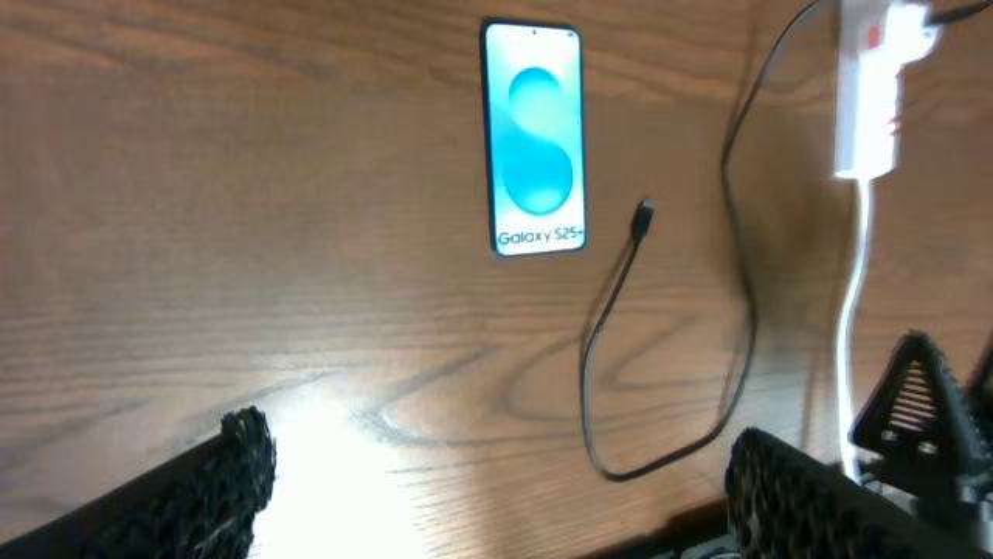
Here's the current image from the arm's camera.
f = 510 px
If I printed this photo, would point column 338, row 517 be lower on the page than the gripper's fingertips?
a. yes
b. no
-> a. yes
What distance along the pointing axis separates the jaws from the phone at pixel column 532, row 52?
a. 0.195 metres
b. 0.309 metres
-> b. 0.309 metres
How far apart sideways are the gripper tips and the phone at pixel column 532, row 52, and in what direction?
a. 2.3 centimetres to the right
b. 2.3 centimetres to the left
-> a. 2.3 centimetres to the right
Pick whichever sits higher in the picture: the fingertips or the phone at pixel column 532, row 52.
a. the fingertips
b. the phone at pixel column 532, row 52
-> b. the phone at pixel column 532, row 52
